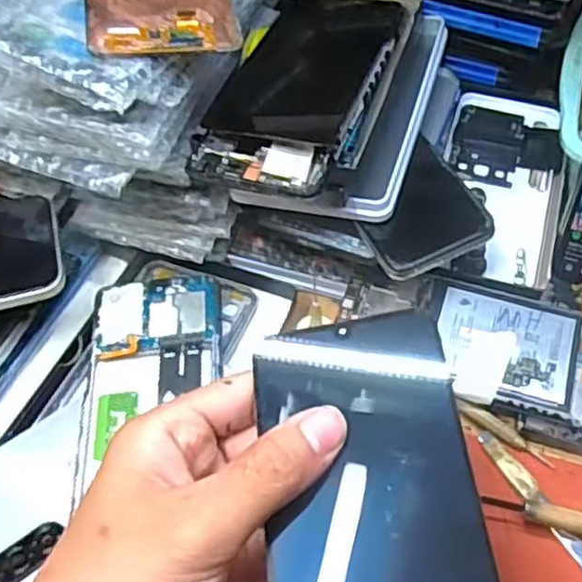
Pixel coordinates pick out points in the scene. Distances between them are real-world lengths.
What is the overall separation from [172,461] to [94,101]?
177 mm

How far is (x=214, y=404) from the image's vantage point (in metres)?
0.266

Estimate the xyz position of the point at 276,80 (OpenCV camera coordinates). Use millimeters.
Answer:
(-8, -134, 446)

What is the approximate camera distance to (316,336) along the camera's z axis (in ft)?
0.900

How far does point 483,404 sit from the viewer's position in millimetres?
375

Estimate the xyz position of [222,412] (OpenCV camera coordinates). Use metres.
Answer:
(-0.025, 0.046, 0.266)

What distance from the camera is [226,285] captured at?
1.425 feet

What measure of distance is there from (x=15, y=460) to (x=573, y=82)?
405mm

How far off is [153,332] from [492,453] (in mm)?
200

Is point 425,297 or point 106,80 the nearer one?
point 106,80

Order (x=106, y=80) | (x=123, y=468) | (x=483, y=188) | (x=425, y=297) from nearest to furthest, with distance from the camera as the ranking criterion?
(x=123, y=468) < (x=106, y=80) < (x=425, y=297) < (x=483, y=188)

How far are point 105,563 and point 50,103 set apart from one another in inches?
9.14

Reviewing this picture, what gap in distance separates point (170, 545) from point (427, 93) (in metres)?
0.320

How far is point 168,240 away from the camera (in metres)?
0.427

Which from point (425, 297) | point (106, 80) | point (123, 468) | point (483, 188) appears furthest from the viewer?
point (483, 188)

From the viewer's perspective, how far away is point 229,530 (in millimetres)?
224

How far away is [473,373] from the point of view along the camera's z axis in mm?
380

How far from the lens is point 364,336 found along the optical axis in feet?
0.904

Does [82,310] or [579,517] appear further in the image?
[82,310]

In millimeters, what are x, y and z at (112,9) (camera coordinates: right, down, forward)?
(-86, -138, 350)

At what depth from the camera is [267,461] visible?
232 millimetres

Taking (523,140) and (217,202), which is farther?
(523,140)

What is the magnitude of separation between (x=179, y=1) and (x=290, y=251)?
0.157 metres
